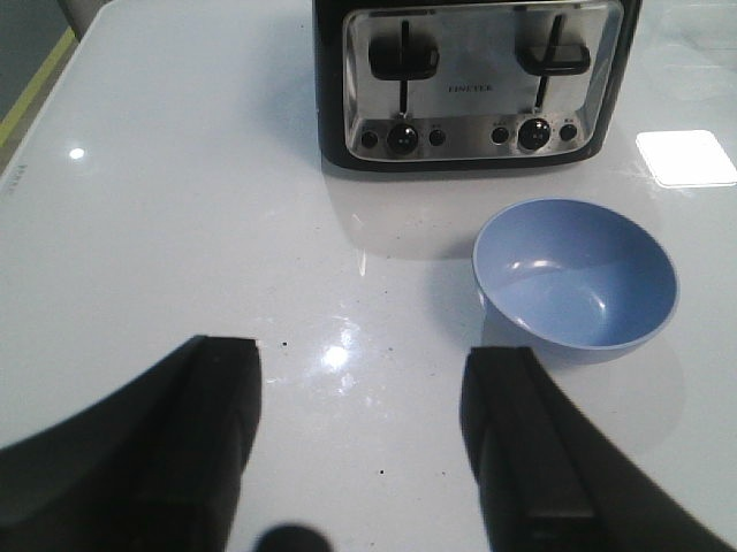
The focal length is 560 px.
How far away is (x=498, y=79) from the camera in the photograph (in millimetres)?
462

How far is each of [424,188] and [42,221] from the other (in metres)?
0.35

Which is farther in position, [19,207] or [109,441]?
[19,207]

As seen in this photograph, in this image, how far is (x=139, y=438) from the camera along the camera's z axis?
0.262ft

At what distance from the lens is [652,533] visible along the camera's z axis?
68mm

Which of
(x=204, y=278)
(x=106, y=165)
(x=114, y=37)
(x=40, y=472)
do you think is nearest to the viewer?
(x=40, y=472)

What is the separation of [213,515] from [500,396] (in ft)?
0.16

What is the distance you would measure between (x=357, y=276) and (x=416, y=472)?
6.34 inches

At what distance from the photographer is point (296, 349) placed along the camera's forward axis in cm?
41.2

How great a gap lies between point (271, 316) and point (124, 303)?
0.385 ft

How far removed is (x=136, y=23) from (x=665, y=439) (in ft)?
2.49

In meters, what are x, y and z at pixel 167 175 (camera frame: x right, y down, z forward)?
(-0.195, -0.073, 0.548)

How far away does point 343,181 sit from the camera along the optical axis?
534mm

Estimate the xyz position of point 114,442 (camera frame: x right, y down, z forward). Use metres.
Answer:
(-0.034, 0.026, 0.076)

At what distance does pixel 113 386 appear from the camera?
15.61 inches

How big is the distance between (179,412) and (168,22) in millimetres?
776

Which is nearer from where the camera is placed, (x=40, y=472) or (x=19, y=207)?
(x=40, y=472)

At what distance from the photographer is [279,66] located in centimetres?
67.4

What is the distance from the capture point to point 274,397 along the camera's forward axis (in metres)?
0.39

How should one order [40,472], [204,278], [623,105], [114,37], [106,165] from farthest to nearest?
1. [114,37]
2. [623,105]
3. [106,165]
4. [204,278]
5. [40,472]

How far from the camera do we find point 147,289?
454 millimetres

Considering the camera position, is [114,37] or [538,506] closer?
[538,506]

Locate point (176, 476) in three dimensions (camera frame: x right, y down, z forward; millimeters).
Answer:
(-27, 31, 79)
